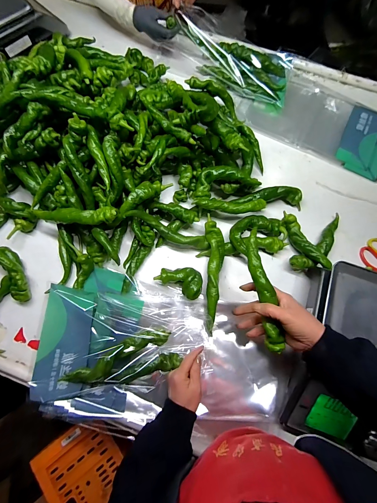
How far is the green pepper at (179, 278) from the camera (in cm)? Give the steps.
Endpoints: (161, 269), (201, 292)
Actual size ≈ 11.1 cm
Size in pixels = √((201 − 161)² + (292 − 269)²) = 46 px
Focal length ≈ 230 px
Distance from the camera = focal length × actual size / size in pixels = 230 × 11.1 / 46 = 55.5 cm
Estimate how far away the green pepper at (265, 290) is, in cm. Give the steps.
Endpoints: (251, 230), (278, 353)
Actual size ≈ 22.6 cm
Size in pixels = √((278 − 251)² + (353 − 230)²) = 126 px
Distance from the camera = focal length × actual size / size in pixels = 230 × 22.6 / 126 = 41.3 cm
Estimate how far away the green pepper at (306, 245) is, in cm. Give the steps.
Endpoints: (283, 212), (328, 270)
Actual size ≈ 18.7 cm
Size in pixels = √((328 − 283)² + (270 − 212)²) = 73 px
Distance from the camera = focal length × actual size / size in pixels = 230 × 18.7 / 73 = 58.9 cm
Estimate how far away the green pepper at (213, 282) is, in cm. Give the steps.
Endpoints: (209, 215), (210, 334)
Actual size ≈ 28.0 cm
Size in pixels = √((210 − 209)² + (334 − 215)²) = 119 px
Distance from the camera = focal length × actual size / size in pixels = 230 × 28.0 / 119 = 54.1 cm
